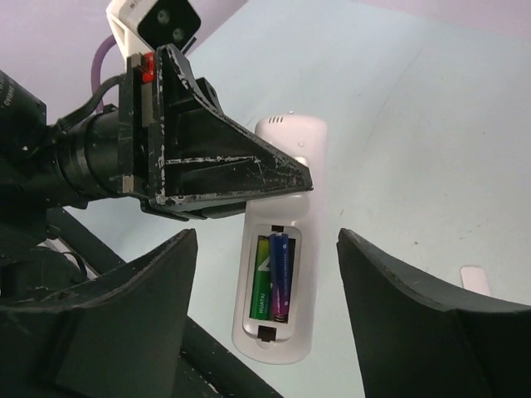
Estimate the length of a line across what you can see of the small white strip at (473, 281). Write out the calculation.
Real size ≈ 3.0 cm
Endpoints: (461, 281), (487, 281)
Apparent size = 487 − 461 = 26 px
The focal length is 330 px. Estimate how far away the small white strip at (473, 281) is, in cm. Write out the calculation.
Distance = focal length × real size / apparent size = 330 × 3.0 / 26 = 38.1 cm
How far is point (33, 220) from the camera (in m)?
0.239
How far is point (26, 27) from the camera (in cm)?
49.5
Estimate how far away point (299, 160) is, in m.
0.183
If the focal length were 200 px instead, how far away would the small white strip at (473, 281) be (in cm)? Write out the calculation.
Distance = focal length × real size / apparent size = 200 × 3.0 / 26 = 23.1 cm
